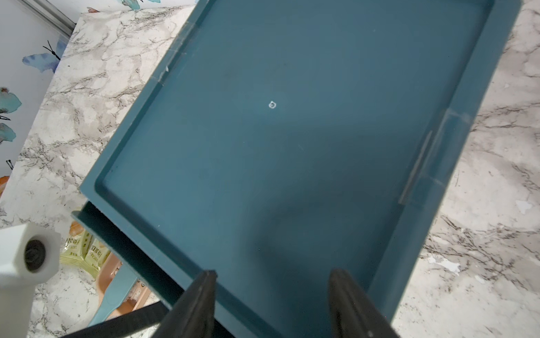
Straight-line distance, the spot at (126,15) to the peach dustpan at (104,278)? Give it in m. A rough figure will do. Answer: 0.53
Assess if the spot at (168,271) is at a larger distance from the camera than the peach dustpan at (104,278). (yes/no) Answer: No.
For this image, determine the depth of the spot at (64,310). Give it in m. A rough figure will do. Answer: 0.39
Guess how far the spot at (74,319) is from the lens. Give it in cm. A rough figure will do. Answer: 38
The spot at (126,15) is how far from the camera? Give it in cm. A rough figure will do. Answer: 52
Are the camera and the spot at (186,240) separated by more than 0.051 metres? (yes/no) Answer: Yes.
